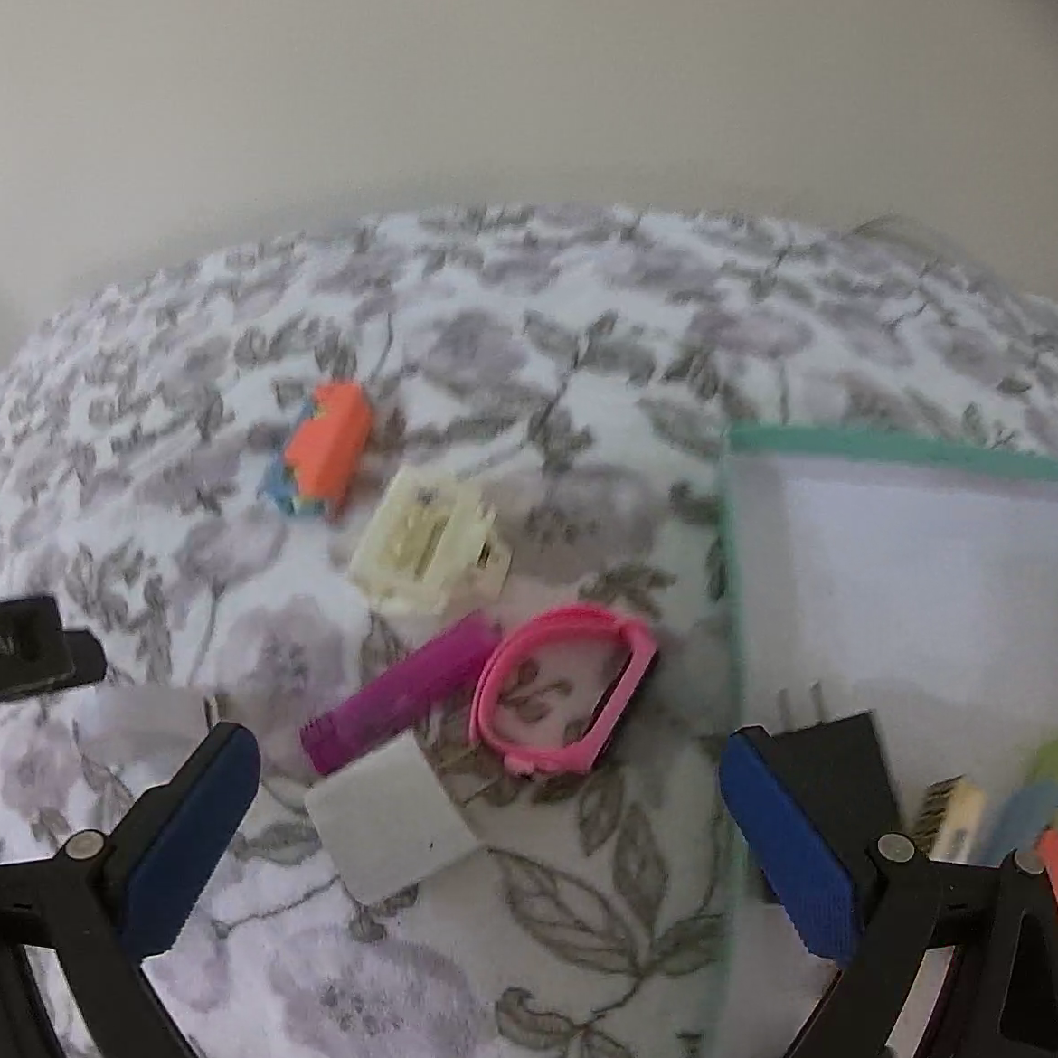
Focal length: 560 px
> Identify the smaller object in real life: the white square block at (390, 818) or the cream hair clip.
white square block
> The green-rimmed tray at (738, 579): which way does the purple tube have to move to get there, right or left?
right
> Taking the white square block at (390, 818) as the fixed target, in which direction, right or left, must the green-rimmed tray at (738, 579) travel within the frame?
left
> Tell me whether the black plug needs to go down or up in the image to reach the cream hair clip.
up
> Someone wants to drag the green-rimmed tray at (738, 579) to the cream hair clip. Do they drag it right or left in the picture?
left
> So in this shot, is the orange-and-blue block at (326, 450) right or left of the black plug?
left
